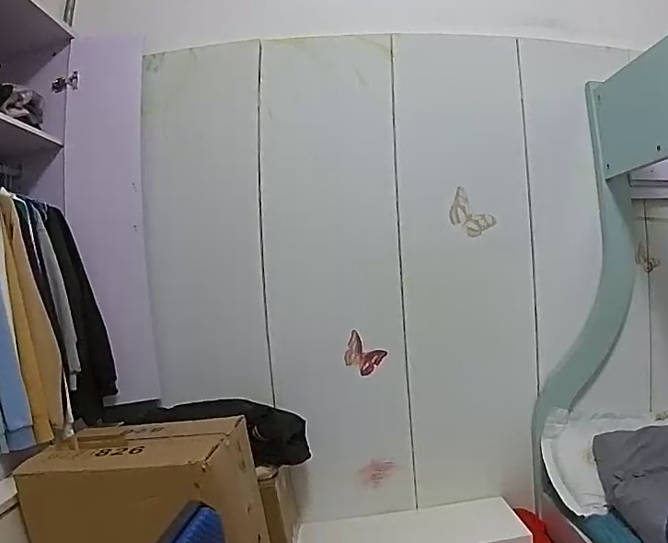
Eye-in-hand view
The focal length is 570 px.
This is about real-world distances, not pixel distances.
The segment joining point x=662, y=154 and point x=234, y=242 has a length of 117.7 centimeters.
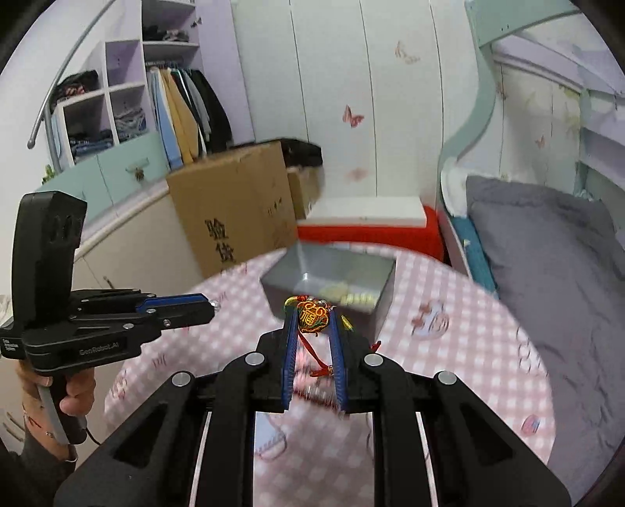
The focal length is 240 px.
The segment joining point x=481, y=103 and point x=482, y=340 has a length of 133.2 centimeters.
